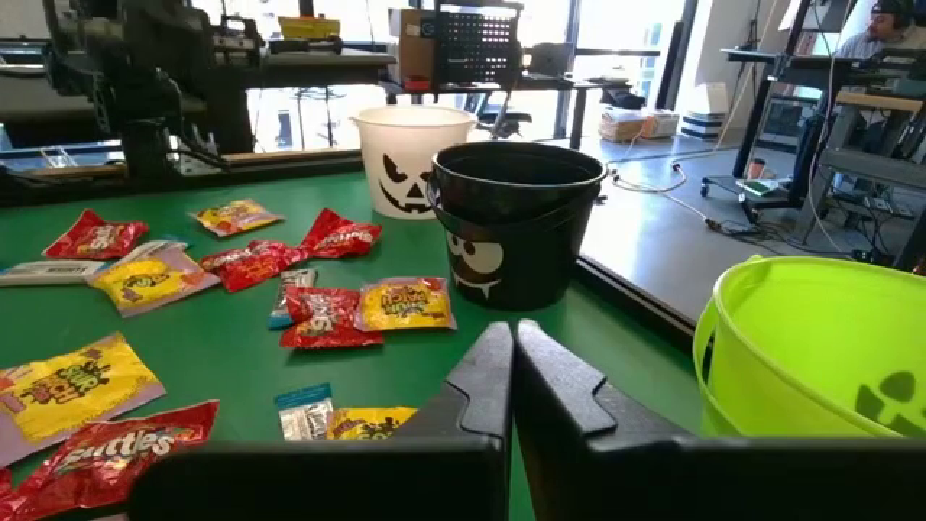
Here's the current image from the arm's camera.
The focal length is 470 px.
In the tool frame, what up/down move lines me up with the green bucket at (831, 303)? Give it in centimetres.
Down 5.3 cm.
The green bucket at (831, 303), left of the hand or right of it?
Right.
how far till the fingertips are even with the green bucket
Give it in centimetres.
13.3 cm.
